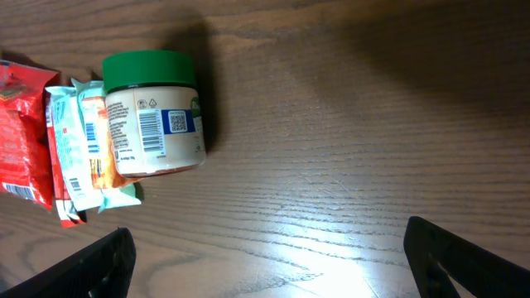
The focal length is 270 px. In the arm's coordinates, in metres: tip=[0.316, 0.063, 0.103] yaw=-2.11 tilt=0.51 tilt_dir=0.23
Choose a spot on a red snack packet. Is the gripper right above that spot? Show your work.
Red snack packet: at (26, 181)
Going straight down, the gripper lands at: (319, 184)
Error right in the picture ≈ -0.313 m
Error up in the picture ≈ -0.017 m
Picture right, in the arm's axes = (cos(yaw), sin(yaw)) = (cos(-2.11), sin(-2.11)) = (-0.513, -0.858)
Picture up, in the arm's axes = (-sin(yaw), cos(yaw)) = (0.858, -0.513)
Move = error right × picture right + error up × picture up = -0.313 × (-0.513, -0.858) + (-0.017) × (0.858, -0.513) = (0.146, 0.277) m
Goal = tip + move = (0.316, 0.063) + (0.146, 0.277) = (0.462, 0.340) m
Distance to move = √(0.146² + 0.277²) = 0.313 m
Lined up (within 0.02 m)? 0.313 ≥ 0.02, so no
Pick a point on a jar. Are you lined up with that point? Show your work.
Jar: at (151, 100)
Going straight down, the gripper lands at: (319, 184)
Error right in the picture ≈ -0.102 m
Error up in the picture ≈ 0.060 m
Picture right, in the arm's axes = (cos(yaw), sin(yaw)) = (cos(-2.11), sin(-2.11)) = (-0.513, -0.858)
Picture up, in the arm's axes = (-sin(yaw), cos(yaw)) = (0.858, -0.513)
Move = error right × picture right + error up × picture up = -0.102 × (-0.513, -0.858) + 0.060 × (0.858, -0.513) = (0.104, 0.057) m
Goal = tip + move = (0.316, 0.063) + (0.104, 0.057) = (0.420, 0.120) m
Distance to move = √(0.104² + 0.057²) = 0.119 m
Lined up (within 0.02 m)? 0.119 ≥ 0.02, so no
